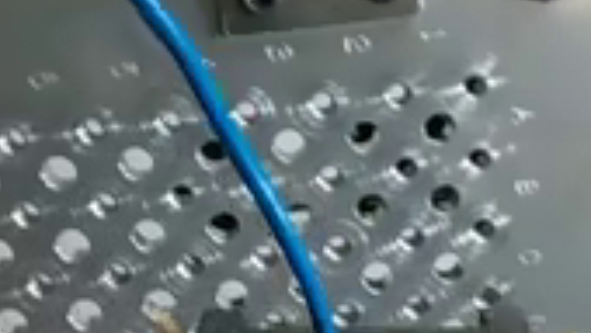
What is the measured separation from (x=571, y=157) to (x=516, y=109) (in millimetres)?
21

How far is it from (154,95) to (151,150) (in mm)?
15

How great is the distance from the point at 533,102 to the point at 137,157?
0.10 metres

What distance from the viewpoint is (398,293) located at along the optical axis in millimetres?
285

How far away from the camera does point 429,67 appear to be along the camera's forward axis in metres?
0.27

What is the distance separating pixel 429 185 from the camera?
0.28m

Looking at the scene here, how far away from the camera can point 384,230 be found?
281 mm

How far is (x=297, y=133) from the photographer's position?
0.27m

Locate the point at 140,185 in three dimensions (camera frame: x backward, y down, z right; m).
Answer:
(-0.276, 0.005, -0.040)

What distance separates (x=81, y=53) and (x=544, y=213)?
5.06 inches

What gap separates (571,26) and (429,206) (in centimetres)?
6.0

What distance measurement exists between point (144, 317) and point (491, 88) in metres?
0.11

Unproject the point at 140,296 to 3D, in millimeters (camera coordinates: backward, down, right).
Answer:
(-283, 35, -42)

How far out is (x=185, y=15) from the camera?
266mm

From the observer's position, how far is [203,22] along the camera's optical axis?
0.27m

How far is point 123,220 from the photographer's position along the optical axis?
278 millimetres

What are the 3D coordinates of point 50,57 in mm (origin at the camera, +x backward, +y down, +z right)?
(-267, -27, -61)

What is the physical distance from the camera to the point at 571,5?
0.27 metres
